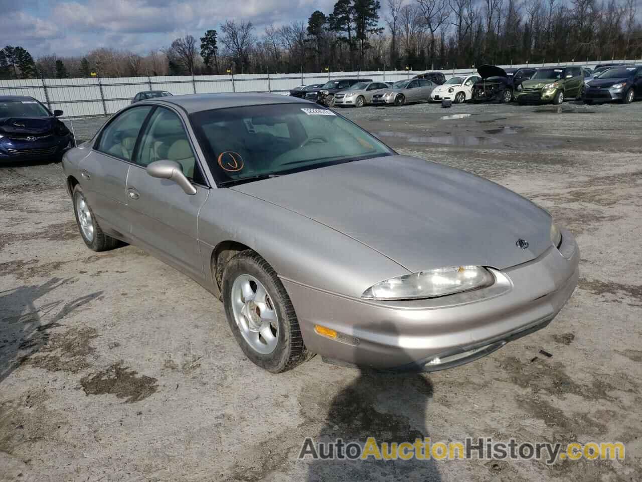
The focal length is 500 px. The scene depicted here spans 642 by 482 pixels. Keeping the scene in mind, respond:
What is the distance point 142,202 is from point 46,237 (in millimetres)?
2635

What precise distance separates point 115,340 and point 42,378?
49 centimetres

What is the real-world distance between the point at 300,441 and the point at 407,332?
2.39ft

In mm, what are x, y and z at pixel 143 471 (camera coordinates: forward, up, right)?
(2182, -1003, -771)

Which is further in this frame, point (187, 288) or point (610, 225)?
point (610, 225)

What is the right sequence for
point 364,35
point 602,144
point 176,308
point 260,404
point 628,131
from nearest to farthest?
point 260,404 < point 176,308 < point 602,144 < point 628,131 < point 364,35

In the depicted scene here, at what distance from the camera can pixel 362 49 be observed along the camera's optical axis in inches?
2739

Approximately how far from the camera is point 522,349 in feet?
9.83

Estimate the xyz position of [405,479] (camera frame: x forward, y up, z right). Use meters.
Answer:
(2.09, -0.99, 0.35)

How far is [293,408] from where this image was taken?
256cm

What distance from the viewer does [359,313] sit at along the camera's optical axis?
7.36ft

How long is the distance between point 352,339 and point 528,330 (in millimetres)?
872

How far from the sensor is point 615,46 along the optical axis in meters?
64.2

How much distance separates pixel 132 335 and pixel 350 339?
5.72 feet

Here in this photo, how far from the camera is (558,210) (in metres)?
5.75

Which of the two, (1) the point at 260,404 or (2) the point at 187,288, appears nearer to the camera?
(1) the point at 260,404

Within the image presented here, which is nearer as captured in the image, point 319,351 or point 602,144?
point 319,351

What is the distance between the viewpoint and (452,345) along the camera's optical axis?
7.23 ft

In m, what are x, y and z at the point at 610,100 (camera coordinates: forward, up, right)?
(20.16, 5.63, 11.64)

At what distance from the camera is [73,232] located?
573 cm

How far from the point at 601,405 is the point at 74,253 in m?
4.63

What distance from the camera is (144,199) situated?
142 inches

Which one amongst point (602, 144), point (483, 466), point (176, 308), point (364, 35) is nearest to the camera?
point (483, 466)
